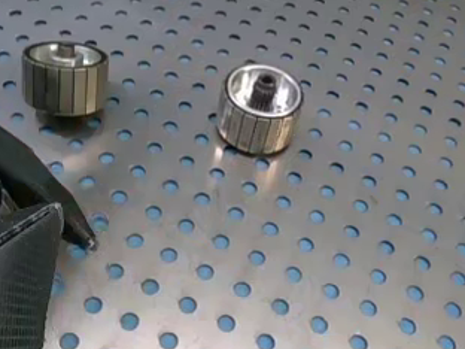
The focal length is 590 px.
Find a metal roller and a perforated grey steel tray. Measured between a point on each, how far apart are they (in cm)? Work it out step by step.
Metal roller: pixel (63, 73), depth ≈ 23.9 cm
Perforated grey steel tray: pixel (271, 342), depth ≈ 20.4 cm
Difference in the image plane ≈ 12.7 cm
Depth difference = 23.9 − 20.4 = 3.5 cm
Distance = √(difference in the image plane² + depth difference²) = √(12.7² + 3.5²) = 13.2 cm
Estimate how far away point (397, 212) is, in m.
0.246
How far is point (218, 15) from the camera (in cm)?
32.6
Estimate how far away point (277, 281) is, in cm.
21.9
